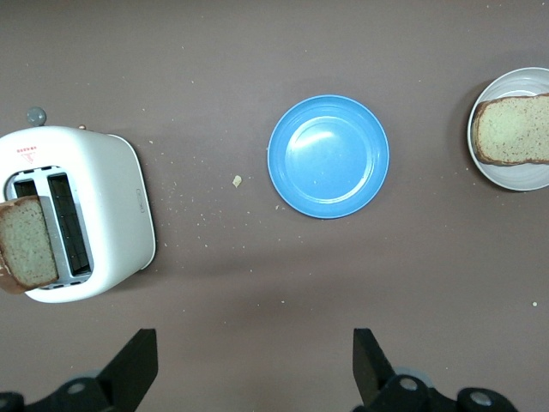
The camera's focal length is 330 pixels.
the blue plate located at <328, 146> span across: 7.8in
measured distance the blue plate located at <328, 146> to the slice located at <27, 263>: 17.4in
the slice located at <27, 263> camera depth: 14.7in
